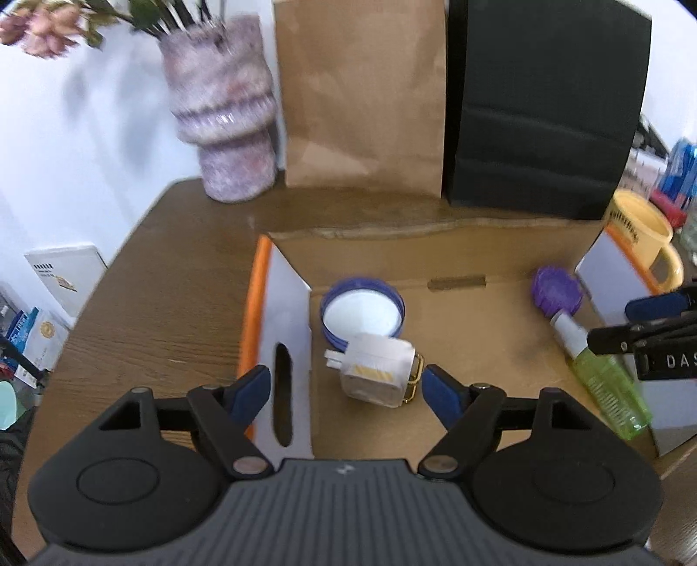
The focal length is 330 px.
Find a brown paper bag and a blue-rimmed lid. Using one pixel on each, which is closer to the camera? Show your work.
Brown paper bag: pixel (361, 96), depth ≈ 32.8 cm
Blue-rimmed lid: pixel (361, 311), depth ≈ 26.4 cm
Compare the depths: 26.4 < 32.8
Closer to the camera: blue-rimmed lid
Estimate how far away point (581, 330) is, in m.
0.21
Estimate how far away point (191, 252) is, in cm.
33.5
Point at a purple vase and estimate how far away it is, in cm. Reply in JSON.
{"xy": [226, 130], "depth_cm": 31.7}
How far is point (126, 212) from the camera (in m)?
0.55
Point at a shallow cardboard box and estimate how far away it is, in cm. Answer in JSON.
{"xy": [470, 347], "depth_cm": 24.1}
